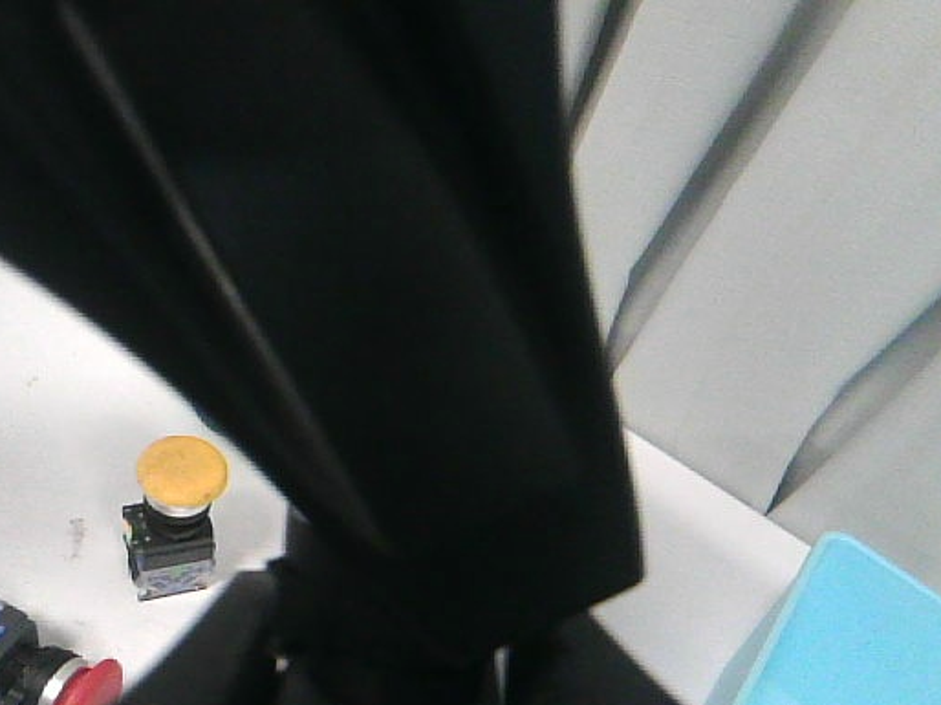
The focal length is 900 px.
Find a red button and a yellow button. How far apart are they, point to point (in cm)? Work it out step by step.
Red button: at (94, 687), depth ≈ 35.0 cm
Yellow button: at (183, 475), depth ≈ 38.1 cm
Offset across the image ≈ 8.4 cm
Depth offset = 38.1 - 35.0 = 3.1 cm
Distance = √(offset across the image² + depth offset²) = √(8.4² + 3.1²) = 9.0 cm
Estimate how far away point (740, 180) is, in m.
0.453
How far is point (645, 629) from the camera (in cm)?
48.7
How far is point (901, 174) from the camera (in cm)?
40.6
